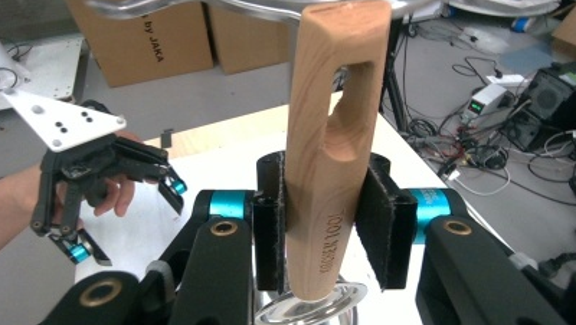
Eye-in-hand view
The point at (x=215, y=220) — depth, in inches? 3
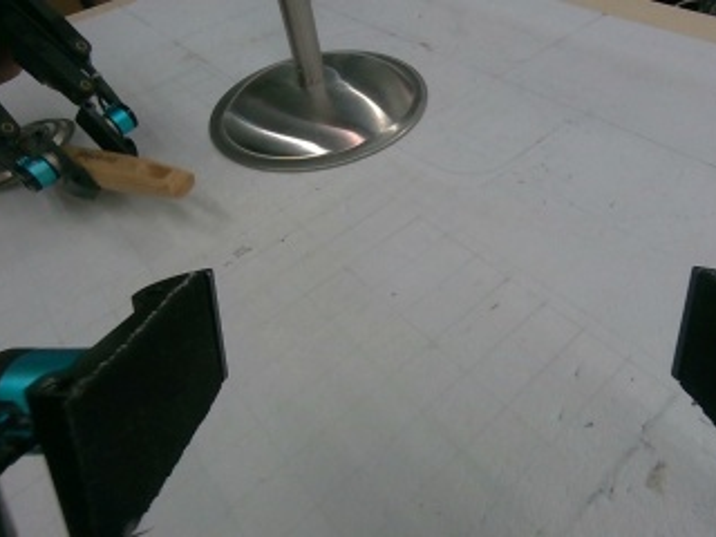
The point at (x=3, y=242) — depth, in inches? 11
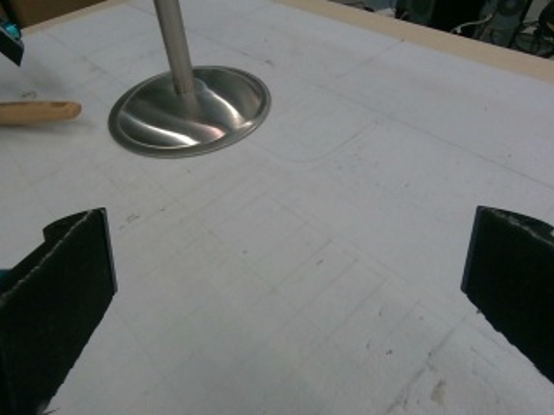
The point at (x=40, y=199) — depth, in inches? 10
